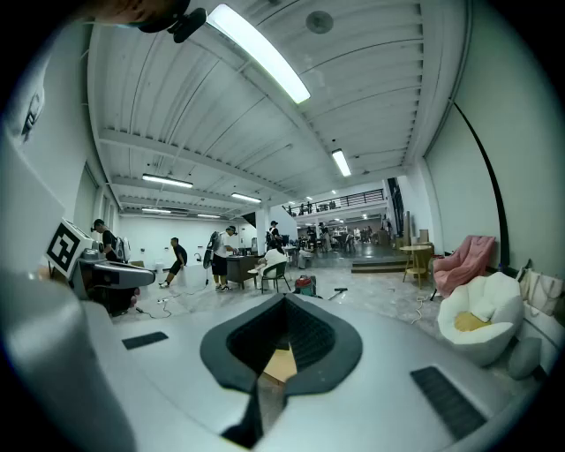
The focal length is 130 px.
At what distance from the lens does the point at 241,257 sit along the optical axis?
3045 mm

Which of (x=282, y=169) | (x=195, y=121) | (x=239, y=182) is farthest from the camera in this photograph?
(x=239, y=182)

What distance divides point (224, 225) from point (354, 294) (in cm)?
549.8

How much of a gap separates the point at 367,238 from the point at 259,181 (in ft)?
14.982

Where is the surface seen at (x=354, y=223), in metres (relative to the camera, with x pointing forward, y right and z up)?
(5.052, 2.827, 0.158)

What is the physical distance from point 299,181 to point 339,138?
6.516 ft

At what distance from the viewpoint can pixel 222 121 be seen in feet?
5.197

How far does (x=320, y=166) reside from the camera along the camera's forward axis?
3196 mm

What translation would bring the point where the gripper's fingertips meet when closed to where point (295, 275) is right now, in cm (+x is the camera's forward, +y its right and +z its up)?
(368.6, 32.1, -136.6)

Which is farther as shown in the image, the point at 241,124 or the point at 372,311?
the point at 241,124

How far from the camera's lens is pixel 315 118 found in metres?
1.711

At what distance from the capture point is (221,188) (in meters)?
3.958

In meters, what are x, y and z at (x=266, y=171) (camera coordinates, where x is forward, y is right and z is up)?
(3.285, -0.477, 1.449)

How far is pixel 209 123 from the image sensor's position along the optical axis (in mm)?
1550

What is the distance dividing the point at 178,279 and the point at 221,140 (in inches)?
156.25

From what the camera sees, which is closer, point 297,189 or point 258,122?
point 258,122

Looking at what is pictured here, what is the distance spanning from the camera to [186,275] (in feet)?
9.976

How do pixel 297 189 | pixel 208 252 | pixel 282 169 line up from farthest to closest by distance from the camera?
pixel 297 189, pixel 282 169, pixel 208 252

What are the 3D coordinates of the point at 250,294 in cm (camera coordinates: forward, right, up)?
(257.6, -71.7, -139.4)

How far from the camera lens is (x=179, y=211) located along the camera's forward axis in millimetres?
4839

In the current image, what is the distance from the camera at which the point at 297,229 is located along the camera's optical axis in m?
5.364

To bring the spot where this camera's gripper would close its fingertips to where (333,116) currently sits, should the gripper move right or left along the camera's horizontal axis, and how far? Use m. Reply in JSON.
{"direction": "right", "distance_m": 0.757}

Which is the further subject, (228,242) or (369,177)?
(369,177)

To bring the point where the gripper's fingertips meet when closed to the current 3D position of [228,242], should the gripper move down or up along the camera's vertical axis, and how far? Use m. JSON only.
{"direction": "down", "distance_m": 0.278}

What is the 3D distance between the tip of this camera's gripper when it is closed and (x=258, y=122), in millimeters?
2358

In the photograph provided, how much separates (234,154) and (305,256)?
143.13 inches

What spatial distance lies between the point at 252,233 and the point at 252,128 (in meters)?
4.179
